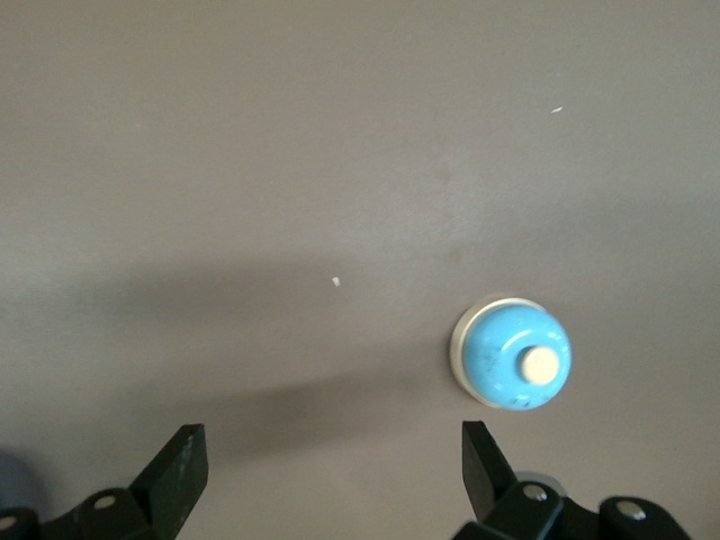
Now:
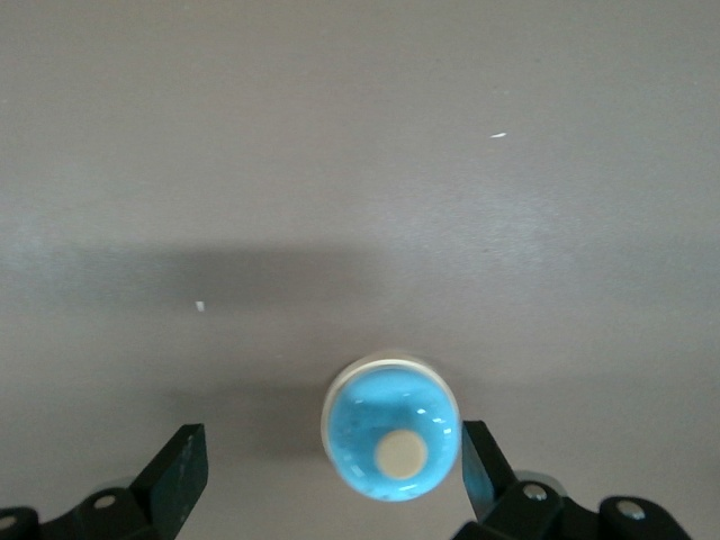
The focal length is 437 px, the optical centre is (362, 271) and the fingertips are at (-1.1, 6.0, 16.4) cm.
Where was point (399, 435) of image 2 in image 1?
[537, 351]
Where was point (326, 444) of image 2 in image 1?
[463, 379]
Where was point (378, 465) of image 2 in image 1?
[525, 377]
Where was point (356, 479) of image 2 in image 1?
[501, 396]
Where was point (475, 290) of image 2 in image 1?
[553, 237]
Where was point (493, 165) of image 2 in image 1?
[554, 134]
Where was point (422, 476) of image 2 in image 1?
[556, 380]
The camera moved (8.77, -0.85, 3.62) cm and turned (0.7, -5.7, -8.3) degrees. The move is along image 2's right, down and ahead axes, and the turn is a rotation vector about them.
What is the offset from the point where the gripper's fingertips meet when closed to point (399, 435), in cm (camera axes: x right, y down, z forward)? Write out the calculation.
Match in image 1: (537, 351)
Lens distortion: small
Without the rotation = (537, 351) rotated by (-0.7, 5.7, 8.3) degrees = (575, 389)
Disparity in x = 575 − 399 = 176 px
Pixels from centre = 575 − 362 = 213 px
Depth = (focal length × move right − pixels from centre × move ahead) / disparity = (437 × 8.77 − 213 × 3.62) / 176 = (3832.49 − 771.06) / 176 = 3061.43 / 176 = 17.4 cm
Right of the camera = (x − centre x) × depth / focal length = (399 − 362) × 17.4 / 437 = 1.5 cm
Down from the camera = (y − centre y) × depth / focal length = (435 − 271) × 17.4 / 437 = 6.5 cm
Offset = (right, down, depth) − fingertips = (1.5, 6.5, 17.4) − (-1.1, 6.0, 16.4) = (2.6, 0.5, 1.0) cm
If I closed now, would that point be between the fingertips? maybe
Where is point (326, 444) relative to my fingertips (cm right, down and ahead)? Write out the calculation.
Match in image 1: (463, 379)
Lens distortion: small
Without the rotation = (463, 379) rotated by (-0.7, 5.7, 8.3) degrees = (493, 405)
Disparity in x = 493 − 326 = 167 px
Pixels from centre = 493 − 362 = 131 px
Depth = (focal length × move right − pixels from centre × move ahead) / disparity = (437 × 8.77 − 131 × 3.62) / 167 = (3832.49 − 474.22) / 167 = 3358.27 / 167 = 20.1 cm
Right of the camera = (x − centre x) × depth / focal length = (326 − 362) × 20.1 / 437 = -1.7 cm
Down from the camera = (y − centre y) × depth / focal length = (444 − 271) × 20.1 / 437 = 8.0 cm
Offset = (right, down, depth) − fingertips = (-1.7, 8.0, 20.1) − (-1.1, 6.0, 16.4) = (-0.6, 2.0, 3.7) cm
If I closed now, would that point be between the fingertips? no
